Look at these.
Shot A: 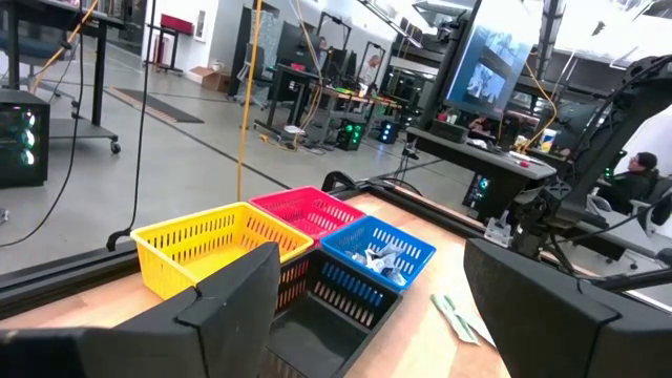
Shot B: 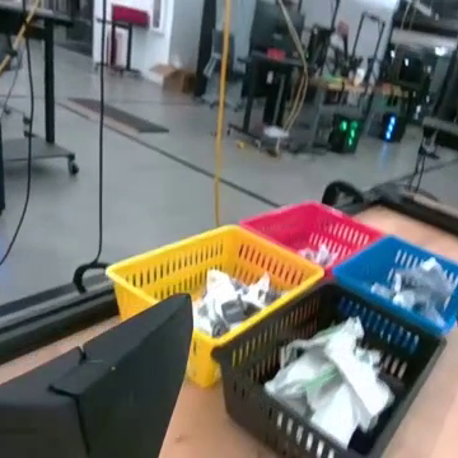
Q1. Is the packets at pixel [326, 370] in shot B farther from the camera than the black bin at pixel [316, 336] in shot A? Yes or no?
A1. no

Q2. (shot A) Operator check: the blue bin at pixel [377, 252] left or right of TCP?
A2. right

